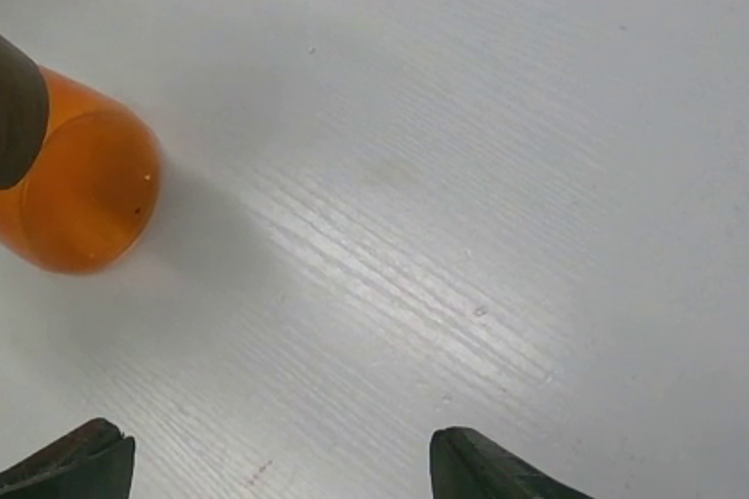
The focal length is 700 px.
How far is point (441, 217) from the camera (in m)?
0.289
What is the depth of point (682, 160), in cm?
26.1
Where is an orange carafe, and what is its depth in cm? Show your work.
Location: (84, 201)
Edges: (2, 243), (84, 85)
Size in the image = √((84 - 2)² + (243 - 85)²) = 178 px
Real size ≈ 7.6 cm
Depth = focal length × real size / size in the image = 700 × 7.6 / 178 = 29.9 cm
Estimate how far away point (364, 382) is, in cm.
28.9
